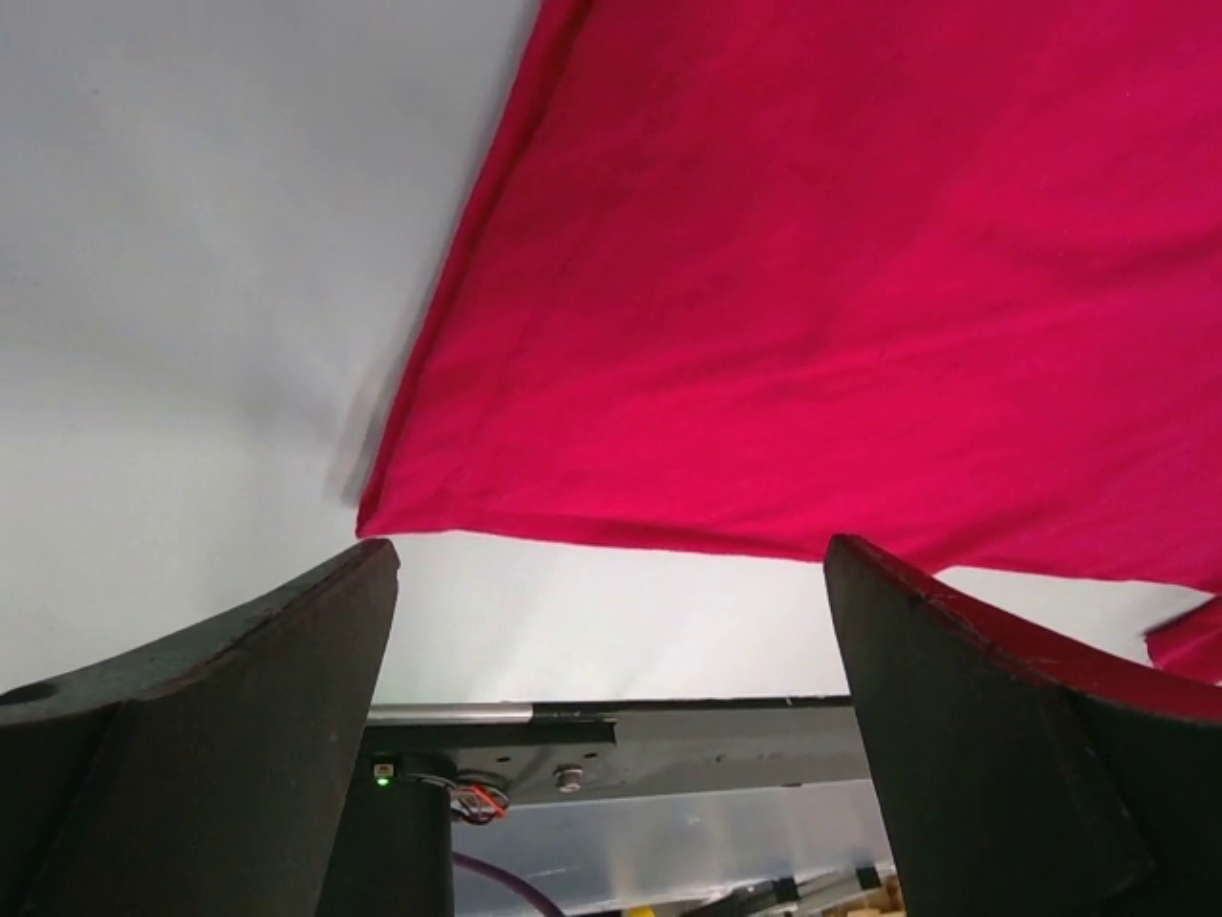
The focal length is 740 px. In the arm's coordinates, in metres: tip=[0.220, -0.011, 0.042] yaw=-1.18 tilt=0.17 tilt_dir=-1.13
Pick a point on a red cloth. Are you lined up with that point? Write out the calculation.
Red cloth: at (804, 272)
Spot straight below the gripper: (581, 433)
Gap right in the picture ≈ 0.045 m
Gap up in the picture ≈ 0.039 m
Picture right, in the arm's axes = (cos(yaw), sin(yaw)) = (cos(-1.18), sin(-1.18)) = (0.381, -0.925)
Picture up, in the arm's axes = (-sin(yaw), cos(yaw)) = (0.925, 0.381)
Move = gap right × picture right + gap up × picture up = 0.045 × (0.381, -0.925) + 0.039 × (0.925, 0.381) = (0.053, -0.027) m
Goal = tip + move = (0.220, -0.011) + (0.053, -0.027) = (0.273, -0.038) m
Length of the move = √(0.053² + (-0.027)²) = 0.059 m
Lined up (within 0.02 m)? 0.059 ≥ 0.02, so no
